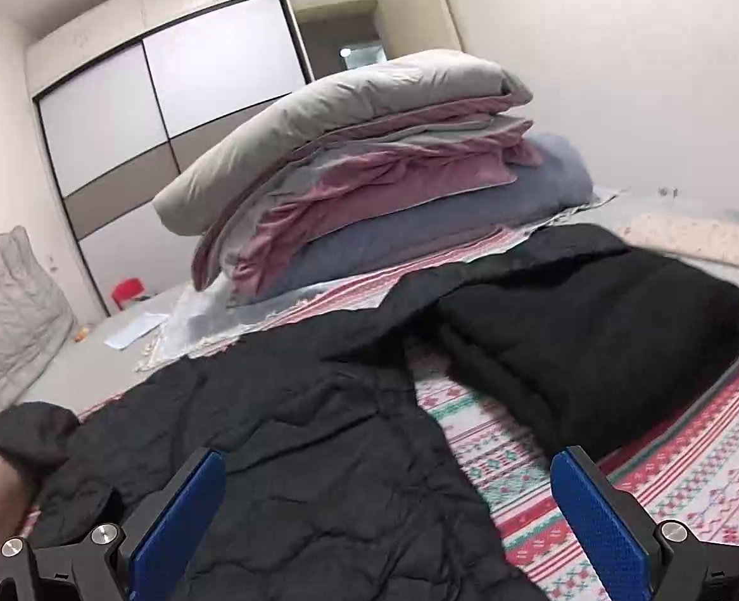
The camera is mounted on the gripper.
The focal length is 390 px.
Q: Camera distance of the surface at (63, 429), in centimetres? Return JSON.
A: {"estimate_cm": 52.0}
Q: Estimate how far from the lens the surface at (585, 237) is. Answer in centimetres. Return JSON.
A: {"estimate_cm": 43.7}
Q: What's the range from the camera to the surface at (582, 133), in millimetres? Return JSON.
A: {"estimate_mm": 1643}
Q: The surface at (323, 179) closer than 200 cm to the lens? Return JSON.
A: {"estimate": true}
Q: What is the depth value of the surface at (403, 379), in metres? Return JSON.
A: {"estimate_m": 0.425}
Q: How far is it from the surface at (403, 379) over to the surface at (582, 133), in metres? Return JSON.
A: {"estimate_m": 1.854}
